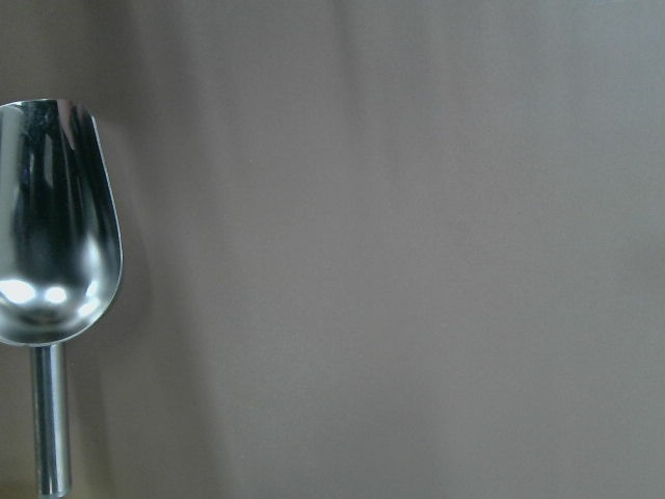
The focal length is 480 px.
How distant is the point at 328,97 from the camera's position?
31.1 cm

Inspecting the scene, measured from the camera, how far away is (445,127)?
1.056 feet

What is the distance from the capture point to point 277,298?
0.332 metres

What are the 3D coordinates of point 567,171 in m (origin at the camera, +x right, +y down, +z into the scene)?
(0.163, -0.054, 0.335)

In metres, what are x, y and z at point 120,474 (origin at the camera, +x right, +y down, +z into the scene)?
(-0.153, 0.162, 0.343)

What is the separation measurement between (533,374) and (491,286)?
3.10 inches

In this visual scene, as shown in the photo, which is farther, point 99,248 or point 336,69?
point 336,69

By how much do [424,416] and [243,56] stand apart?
0.281 metres

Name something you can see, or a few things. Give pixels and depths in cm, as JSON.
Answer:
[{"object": "metal scoop", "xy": [52, 230], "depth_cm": 27.6}]

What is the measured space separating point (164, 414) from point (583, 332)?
31.2 centimetres

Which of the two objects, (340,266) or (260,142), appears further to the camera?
(340,266)

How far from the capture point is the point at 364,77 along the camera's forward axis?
31.1 centimetres

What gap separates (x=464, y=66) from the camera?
316 millimetres

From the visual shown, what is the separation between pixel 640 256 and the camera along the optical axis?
35.3cm

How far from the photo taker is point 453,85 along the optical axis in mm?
317

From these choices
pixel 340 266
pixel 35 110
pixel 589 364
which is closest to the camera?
pixel 35 110

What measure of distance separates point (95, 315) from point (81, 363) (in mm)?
72

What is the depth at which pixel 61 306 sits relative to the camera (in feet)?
0.901
